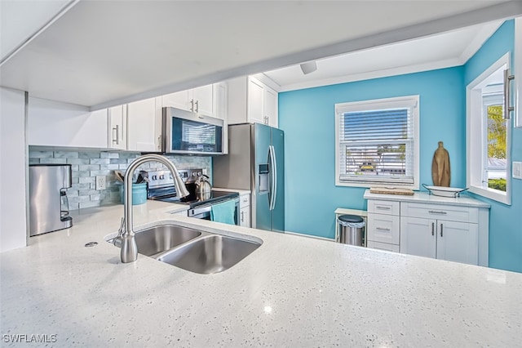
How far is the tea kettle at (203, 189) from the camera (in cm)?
253.5
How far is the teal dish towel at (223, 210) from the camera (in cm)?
230.1
